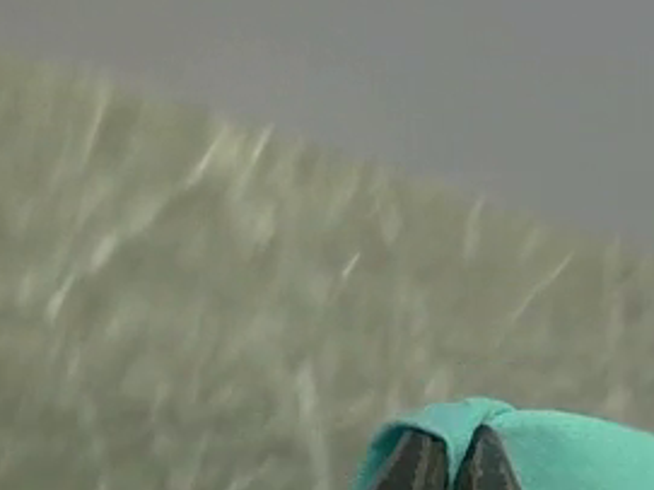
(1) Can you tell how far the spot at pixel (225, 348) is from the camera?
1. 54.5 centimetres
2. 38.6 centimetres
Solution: 1
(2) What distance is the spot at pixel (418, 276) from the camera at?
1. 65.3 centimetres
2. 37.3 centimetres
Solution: 1
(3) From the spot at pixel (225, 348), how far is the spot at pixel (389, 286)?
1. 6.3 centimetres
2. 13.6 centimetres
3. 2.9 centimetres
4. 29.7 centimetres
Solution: 2
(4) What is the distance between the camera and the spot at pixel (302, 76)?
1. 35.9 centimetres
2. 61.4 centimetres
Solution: 2
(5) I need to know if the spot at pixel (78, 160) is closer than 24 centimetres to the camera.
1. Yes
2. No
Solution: 2
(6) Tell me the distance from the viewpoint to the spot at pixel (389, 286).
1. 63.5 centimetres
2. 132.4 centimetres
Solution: 1
